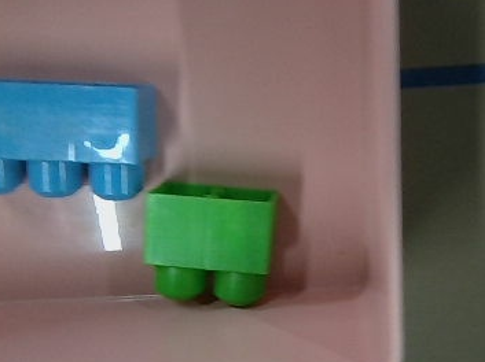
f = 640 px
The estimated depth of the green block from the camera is 31.6 cm.
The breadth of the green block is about 6.2 cm.
